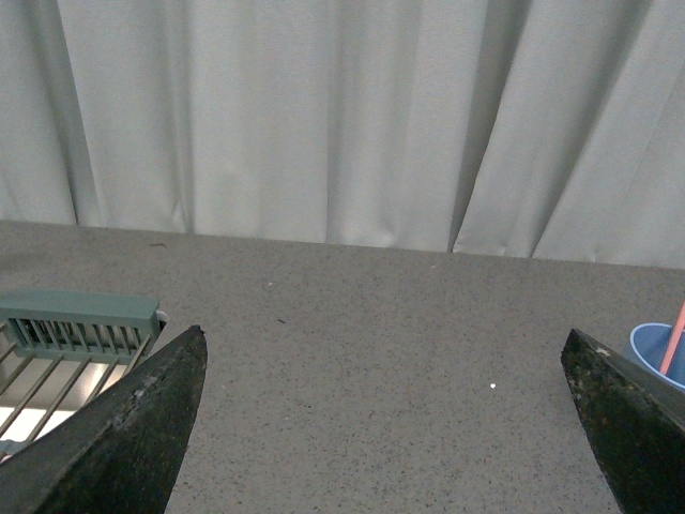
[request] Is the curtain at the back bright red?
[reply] No, it's pale grey
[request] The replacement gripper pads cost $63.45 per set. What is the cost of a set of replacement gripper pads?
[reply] A set of replacement gripper pads costs $63.45.
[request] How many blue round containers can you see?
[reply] Just one
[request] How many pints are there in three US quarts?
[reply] There are six US pints in three US quarts.
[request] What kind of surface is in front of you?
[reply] It is a flat, speckled grey-brown surface.
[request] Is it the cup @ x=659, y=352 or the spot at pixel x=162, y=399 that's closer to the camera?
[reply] The closer one is the spot at pixel x=162, y=399.
